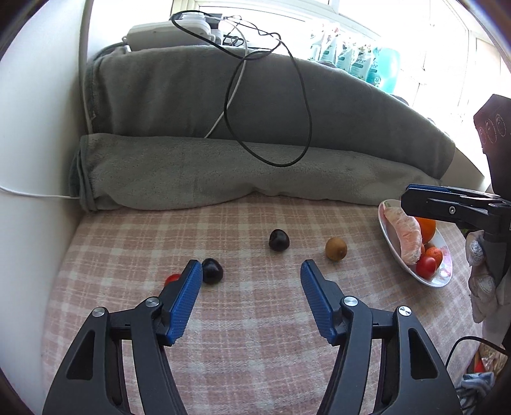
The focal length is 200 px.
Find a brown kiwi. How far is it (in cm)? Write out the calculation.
Position in the image: (335, 249)
Endpoints: (330, 260), (341, 238)
Size in pixels = √((341 - 330)² + (260 - 238)²) = 25 px
Physical size ≈ 2.7 cm
Depth = focal length × physical size / size in pixels = 200 × 2.7 / 25 = 21.6 cm
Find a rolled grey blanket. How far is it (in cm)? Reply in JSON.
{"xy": [223, 172], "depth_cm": 24.0}
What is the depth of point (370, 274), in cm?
20.8
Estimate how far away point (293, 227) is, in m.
0.249
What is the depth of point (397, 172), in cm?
30.6
